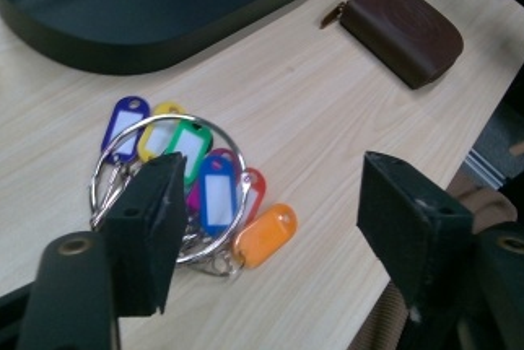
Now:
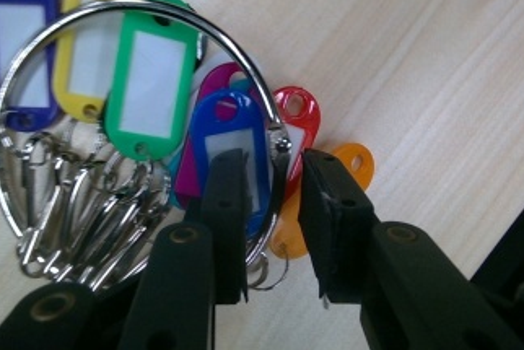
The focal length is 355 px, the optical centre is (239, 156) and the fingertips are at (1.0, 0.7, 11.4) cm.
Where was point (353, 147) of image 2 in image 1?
[286, 207]
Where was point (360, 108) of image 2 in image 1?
[289, 191]
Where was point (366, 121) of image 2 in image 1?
[293, 199]
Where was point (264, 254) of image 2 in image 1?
[227, 255]
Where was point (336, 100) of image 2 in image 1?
[276, 184]
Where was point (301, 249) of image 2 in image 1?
[255, 260]
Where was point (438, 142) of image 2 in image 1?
[334, 220]
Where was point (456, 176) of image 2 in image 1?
[348, 242]
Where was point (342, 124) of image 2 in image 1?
[279, 198]
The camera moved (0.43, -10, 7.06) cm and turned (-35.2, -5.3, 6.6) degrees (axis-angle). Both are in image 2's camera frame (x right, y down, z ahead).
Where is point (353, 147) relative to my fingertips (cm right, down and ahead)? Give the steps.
In image 1: (286, 207)
Lens distortion: small
Corrected for the turn = (286, 207) rotated by (35.2, 5.3, -6.6) degrees = (321, -35)
Shift in y = -35 - 147 = -182 px
Pixels from centre = -35 - 156 = -191 px
Depth = (focal length * move down - pixels from centre * move ahead) / shift = (355 * (-10) - (-191) * 7.06) / (-182) = (-3550 - (-1348.46)) / (-182) = -2201.54 / (-182) = 12.1 cm
Right of the camera = (x - centre x) * depth / focal length = (353 - 239) * 12.1 / 355 = 3.9 cm
Down from the camera = (y - centre y) * depth / focal length = (147 - 156) * 12.1 / 355 = -0.3 cm
From the fingertips = (right, down, depth) - fingertips = (3.9, -0.3, 12.1) - (1.0, 0.7, 11.4) = (2.9, -1.0, 0.7) cm
Between the fingers? maybe
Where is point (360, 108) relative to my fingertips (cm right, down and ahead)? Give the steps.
In image 1: (289, 191)
Lens distortion: small
Corrected for the turn = (289, 191) rotated by (35.2, 5.3, -6.6) degrees = (324, -57)
Shift in y = -57 - 108 = -165 px
Pixels from centre = -57 - 156 = -213 px
Depth = (focal length * move down - pixels from centre * move ahead) / shift = (355 * (-10) - (-213) * 7.06) / (-165) = (-3550 - (-1503.78)) / (-165) = -2046.22 / (-165) = 12.4 cm
Right of the camera = (x - centre x) * depth / focal length = (360 - 239) * 12.4 / 355 = 4.2 cm
Down from the camera = (y - centre y) * depth / focal length = (108 - 156) * 12.4 / 355 = -1.7 cm
From the fingertips = (right, down, depth) - fingertips = (4.2, -1.7, 12.4) - (1.0, 0.7, 11.4) = (3.2, -2.4, 1.0) cm
Between the fingers? no
